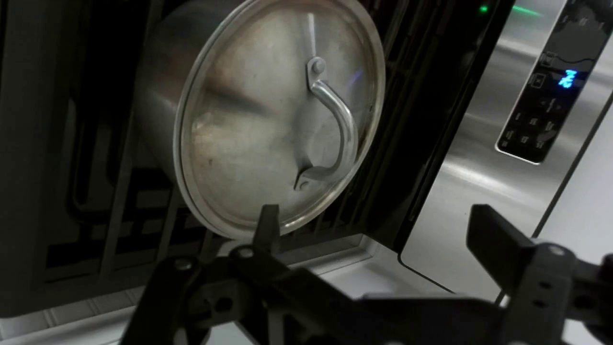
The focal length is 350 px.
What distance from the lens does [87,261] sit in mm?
303

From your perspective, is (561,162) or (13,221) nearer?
(13,221)

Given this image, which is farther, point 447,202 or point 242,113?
point 447,202

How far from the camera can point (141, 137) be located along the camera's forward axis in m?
0.291

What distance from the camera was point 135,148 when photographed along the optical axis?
293mm

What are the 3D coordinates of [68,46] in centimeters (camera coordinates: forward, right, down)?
(22.7, -15.5, -8.3)

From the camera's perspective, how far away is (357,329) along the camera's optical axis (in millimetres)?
73

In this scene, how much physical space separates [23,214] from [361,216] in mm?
515

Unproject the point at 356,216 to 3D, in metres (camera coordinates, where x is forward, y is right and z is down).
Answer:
(0.650, 0.088, 0.077)

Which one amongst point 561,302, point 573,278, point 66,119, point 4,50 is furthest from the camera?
point 66,119

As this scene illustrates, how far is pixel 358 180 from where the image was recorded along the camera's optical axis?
59.9 centimetres

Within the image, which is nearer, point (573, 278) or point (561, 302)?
point (561, 302)

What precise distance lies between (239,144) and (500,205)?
48.1cm

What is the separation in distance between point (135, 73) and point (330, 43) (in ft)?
0.493

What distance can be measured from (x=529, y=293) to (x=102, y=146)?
0.294 meters

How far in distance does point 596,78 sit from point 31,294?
690 millimetres

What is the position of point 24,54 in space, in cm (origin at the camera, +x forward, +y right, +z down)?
(21.5, -17.4, -7.3)

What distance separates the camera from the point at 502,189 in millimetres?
555

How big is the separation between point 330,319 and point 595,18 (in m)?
0.613

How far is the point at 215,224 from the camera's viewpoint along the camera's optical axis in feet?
0.766

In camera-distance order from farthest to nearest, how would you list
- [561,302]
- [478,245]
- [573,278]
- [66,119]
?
[66,119], [478,245], [573,278], [561,302]

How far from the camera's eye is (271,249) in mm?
126

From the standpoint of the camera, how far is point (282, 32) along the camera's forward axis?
0.720 feet
